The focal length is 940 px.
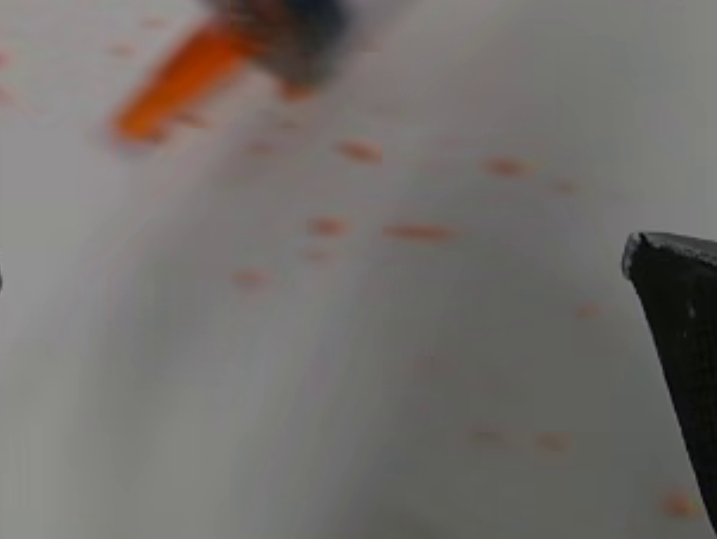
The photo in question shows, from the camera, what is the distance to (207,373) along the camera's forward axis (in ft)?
0.542

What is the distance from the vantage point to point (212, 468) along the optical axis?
15.8cm

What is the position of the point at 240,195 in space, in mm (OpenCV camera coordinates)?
(-23, -14, 179)

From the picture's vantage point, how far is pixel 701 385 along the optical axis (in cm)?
9.5

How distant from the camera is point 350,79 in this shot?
18.3 cm

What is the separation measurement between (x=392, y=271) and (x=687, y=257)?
0.074m

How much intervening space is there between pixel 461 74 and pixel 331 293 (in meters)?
0.048

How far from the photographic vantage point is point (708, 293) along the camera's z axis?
9.4 centimetres

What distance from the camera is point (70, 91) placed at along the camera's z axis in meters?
0.196

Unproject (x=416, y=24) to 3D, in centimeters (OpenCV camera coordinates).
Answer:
(1.1, -4.7, 18.4)

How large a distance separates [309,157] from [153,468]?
65mm

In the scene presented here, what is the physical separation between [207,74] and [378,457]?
84 mm

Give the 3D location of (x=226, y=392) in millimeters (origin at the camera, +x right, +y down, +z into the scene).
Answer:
(-23, 22, 163)

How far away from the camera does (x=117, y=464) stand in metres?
0.159

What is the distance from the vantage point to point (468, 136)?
174 millimetres

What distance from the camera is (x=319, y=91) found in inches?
7.23
